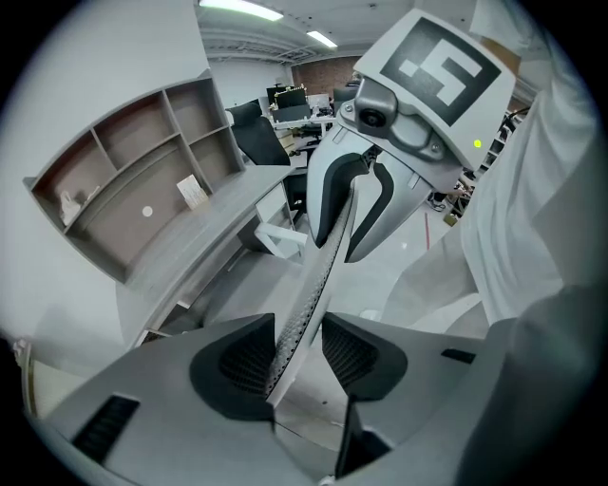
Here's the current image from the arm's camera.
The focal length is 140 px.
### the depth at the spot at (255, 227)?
Estimated at 72.2 centimetres.

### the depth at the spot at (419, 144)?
Estimated at 6.5 centimetres.

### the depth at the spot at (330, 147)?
Estimated at 9.9 centimetres.

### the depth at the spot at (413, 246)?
Estimated at 109.7 centimetres.

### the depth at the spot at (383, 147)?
Estimated at 8.3 centimetres.

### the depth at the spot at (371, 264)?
Estimated at 105.8 centimetres.

